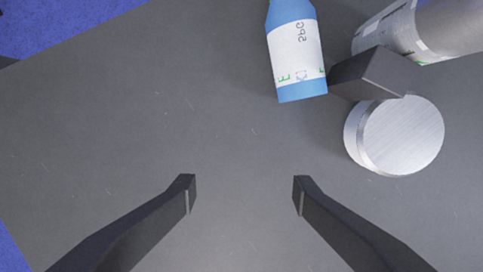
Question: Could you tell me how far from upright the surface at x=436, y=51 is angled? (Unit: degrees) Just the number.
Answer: 1

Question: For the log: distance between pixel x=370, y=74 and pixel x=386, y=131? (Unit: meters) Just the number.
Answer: 0.078

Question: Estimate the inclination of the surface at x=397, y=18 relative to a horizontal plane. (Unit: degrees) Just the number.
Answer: 90

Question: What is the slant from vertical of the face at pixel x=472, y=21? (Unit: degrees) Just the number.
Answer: 25

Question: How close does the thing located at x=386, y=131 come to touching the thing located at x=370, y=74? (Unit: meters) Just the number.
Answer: 0.007

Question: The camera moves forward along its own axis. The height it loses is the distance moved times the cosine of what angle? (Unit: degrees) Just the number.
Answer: 8

